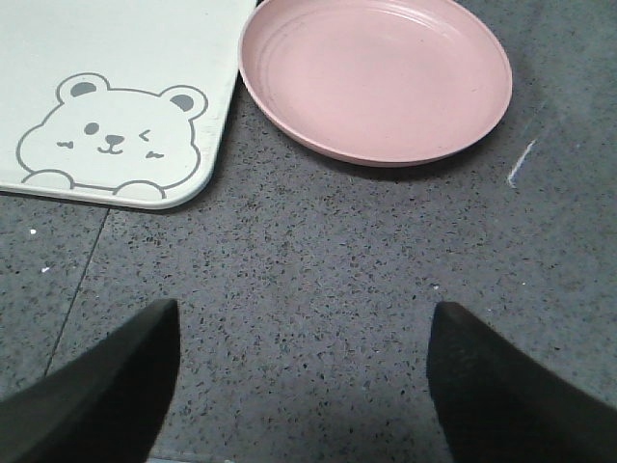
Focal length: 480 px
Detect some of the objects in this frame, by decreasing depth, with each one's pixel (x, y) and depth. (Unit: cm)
1. pink oval plate: [381, 83], 36.6 cm
2. white bear cutting board: [122, 102], 33.7 cm

